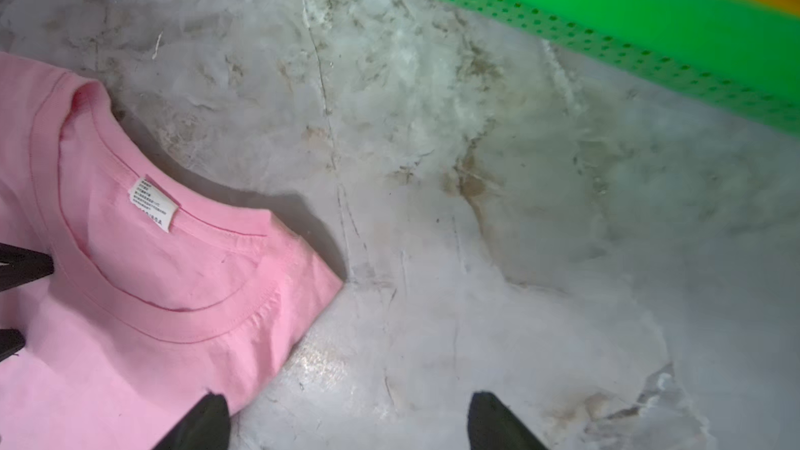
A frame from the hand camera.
Given the green basket located at (744, 56) and the pink t-shirt located at (163, 316), the closer one to the gripper is the green basket.
